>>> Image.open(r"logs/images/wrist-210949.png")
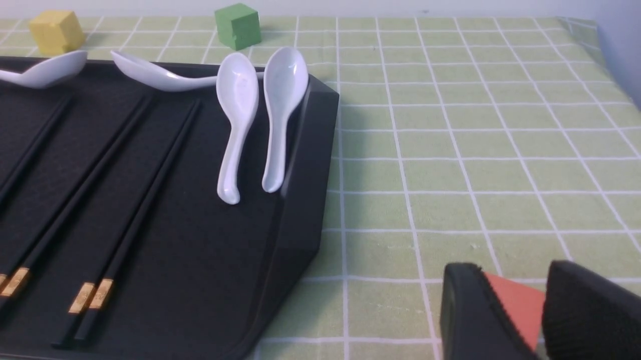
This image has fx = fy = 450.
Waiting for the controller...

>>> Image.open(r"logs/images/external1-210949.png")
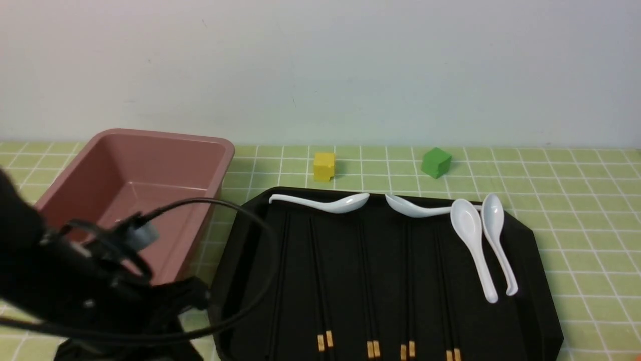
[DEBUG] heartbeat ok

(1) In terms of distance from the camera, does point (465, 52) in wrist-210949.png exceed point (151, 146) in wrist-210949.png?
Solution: Yep
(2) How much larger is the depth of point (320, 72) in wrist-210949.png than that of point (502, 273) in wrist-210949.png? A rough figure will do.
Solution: 204 mm
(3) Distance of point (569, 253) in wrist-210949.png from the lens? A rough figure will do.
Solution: 302 mm
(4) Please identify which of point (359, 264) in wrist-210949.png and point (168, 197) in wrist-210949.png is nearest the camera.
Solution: Point (359, 264) in wrist-210949.png
